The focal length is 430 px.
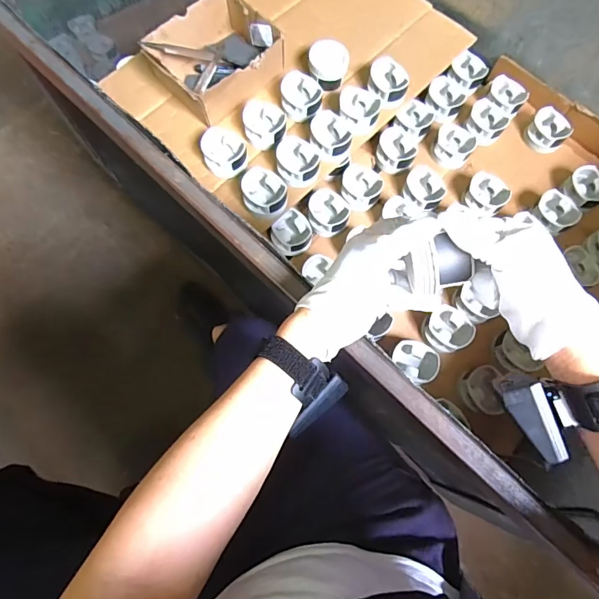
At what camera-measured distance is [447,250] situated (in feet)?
1.215

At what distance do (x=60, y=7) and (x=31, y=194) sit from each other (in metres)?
0.589

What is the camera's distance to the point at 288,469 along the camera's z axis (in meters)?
0.459

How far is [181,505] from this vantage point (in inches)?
11.18

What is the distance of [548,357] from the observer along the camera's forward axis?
33.2 cm

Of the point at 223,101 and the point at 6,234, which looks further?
the point at 6,234

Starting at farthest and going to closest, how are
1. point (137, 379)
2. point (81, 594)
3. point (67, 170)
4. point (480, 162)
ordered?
1. point (67, 170)
2. point (137, 379)
3. point (480, 162)
4. point (81, 594)

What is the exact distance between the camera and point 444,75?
866 mm

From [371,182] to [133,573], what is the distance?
2.308 feet

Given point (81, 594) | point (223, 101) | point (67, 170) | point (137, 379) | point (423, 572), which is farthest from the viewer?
point (67, 170)

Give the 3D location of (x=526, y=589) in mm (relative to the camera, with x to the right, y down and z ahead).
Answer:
(478, 608, 909)

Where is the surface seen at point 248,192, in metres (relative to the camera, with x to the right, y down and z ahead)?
(-0.087, -0.183, 0.725)

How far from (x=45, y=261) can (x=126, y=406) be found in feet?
1.406

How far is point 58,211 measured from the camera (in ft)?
3.812

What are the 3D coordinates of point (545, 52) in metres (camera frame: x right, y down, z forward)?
(0.481, -0.482, 0.814)

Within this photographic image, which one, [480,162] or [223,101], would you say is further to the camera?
[480,162]

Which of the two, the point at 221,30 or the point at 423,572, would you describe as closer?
the point at 423,572

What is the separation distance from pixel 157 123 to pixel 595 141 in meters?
0.866

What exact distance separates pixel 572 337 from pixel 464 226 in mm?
119

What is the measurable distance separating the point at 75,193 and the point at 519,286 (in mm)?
1186

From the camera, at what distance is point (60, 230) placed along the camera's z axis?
1.146 metres

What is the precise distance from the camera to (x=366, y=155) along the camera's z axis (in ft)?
2.760

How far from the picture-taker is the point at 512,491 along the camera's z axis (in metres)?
0.370
